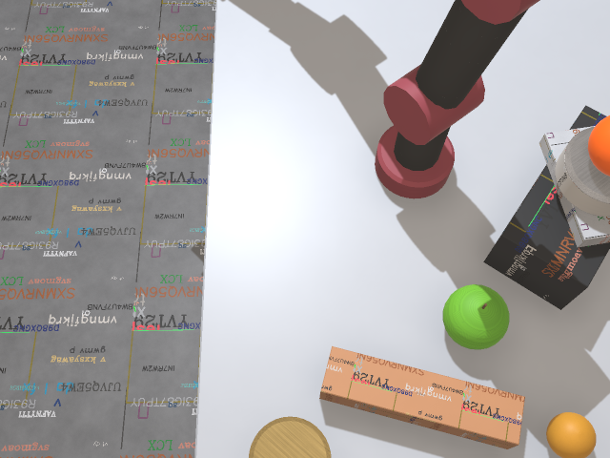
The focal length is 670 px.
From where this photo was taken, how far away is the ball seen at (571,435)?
roughly 24.2 in
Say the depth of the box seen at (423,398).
roughly 24.8 in
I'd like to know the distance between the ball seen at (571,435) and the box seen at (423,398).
roughly 5.4 in
